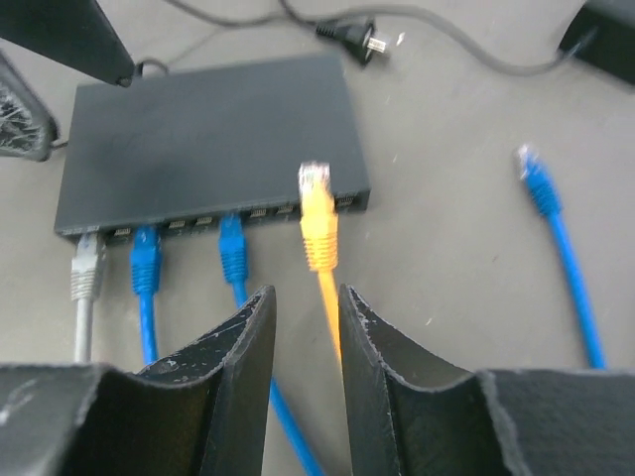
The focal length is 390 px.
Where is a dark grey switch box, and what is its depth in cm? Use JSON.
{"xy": [173, 153], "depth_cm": 20.7}
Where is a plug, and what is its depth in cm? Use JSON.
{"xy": [360, 39], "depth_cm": 24.3}
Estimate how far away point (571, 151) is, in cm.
23.0
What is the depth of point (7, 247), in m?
0.22
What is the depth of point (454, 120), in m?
0.24
